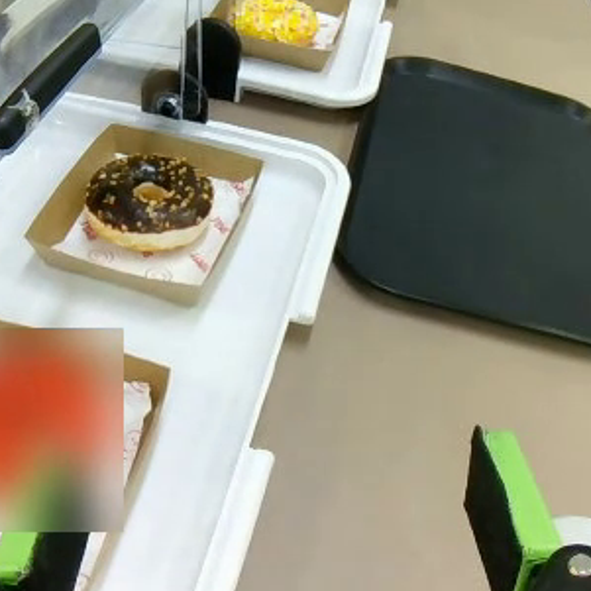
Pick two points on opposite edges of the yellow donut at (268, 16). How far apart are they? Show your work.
Real span ≈ 8.5 cm
Opposite edges: (235, 11), (316, 24)
Apparent span = sqrt((316 - 235)^2 + (24 - 11)^2) = 82 px
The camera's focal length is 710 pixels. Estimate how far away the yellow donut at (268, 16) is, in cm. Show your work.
Depth = focal length * real span / apparent span = 710 * 8.5 / 82 = 73.6 cm
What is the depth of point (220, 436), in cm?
40.8
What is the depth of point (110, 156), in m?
0.565
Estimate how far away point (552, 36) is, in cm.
81.7
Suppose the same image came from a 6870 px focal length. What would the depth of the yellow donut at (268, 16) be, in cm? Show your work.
Depth = focal length * real span / apparent span = 6870 * 8.5 / 82 = 712.1 cm
